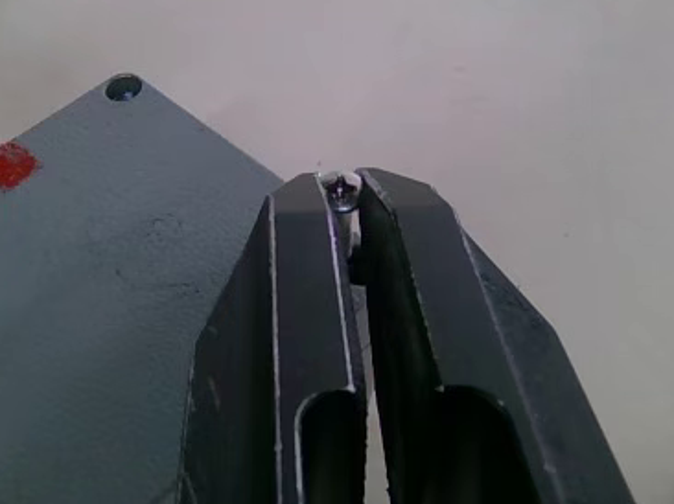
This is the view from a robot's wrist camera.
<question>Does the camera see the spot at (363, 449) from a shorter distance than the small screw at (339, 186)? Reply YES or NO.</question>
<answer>YES</answer>
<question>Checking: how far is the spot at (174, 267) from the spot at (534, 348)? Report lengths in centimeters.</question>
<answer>6.0 centimeters</answer>
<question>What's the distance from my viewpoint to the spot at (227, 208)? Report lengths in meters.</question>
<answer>0.118 meters</answer>
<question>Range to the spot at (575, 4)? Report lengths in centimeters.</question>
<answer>23.6 centimeters</answer>
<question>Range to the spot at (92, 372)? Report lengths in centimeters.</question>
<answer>10.0 centimeters</answer>
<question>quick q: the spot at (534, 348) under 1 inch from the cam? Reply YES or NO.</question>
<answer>NO</answer>
